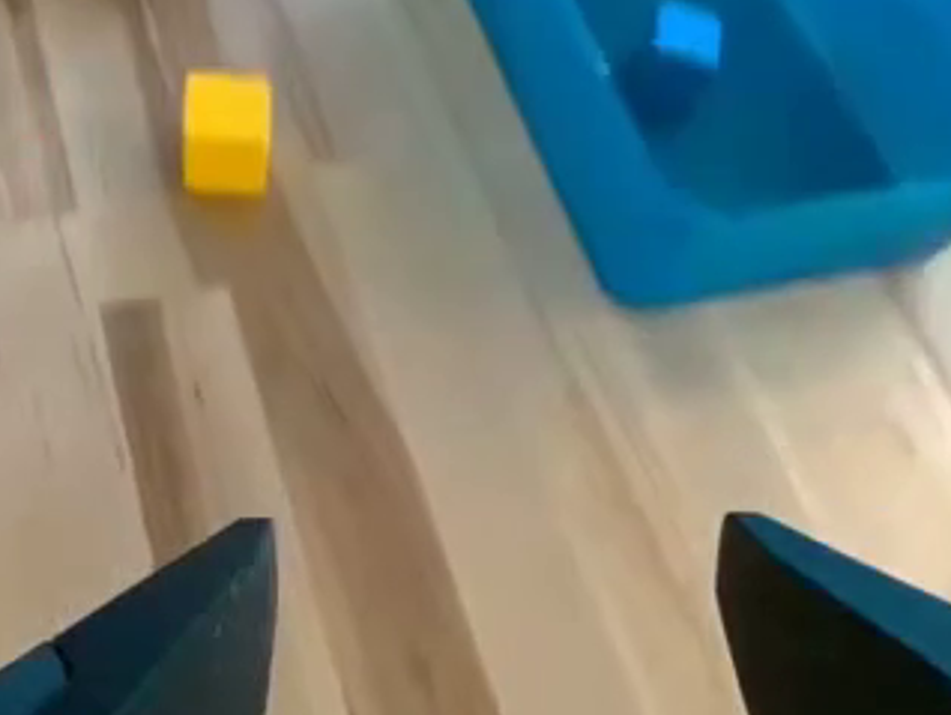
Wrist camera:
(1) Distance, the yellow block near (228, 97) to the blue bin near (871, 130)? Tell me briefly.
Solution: About 29.5 centimeters, straight-line.
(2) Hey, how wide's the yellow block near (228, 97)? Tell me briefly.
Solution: I'd say 3.0 centimeters.
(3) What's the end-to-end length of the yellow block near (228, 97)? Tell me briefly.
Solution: 4.2 centimeters.
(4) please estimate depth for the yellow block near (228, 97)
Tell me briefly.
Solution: It's roughly 34.4 centimeters from the lens.
